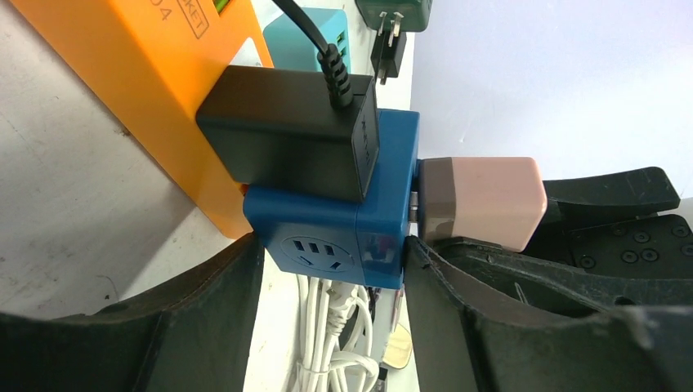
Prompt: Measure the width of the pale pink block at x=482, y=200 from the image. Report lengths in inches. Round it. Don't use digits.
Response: two inches

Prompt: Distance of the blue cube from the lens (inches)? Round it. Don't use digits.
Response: five inches

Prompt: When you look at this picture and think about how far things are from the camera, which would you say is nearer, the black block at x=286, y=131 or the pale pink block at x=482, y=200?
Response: the black block

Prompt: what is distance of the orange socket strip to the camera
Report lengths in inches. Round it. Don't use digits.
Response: four inches

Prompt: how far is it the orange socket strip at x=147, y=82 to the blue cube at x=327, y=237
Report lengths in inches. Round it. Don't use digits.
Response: three inches

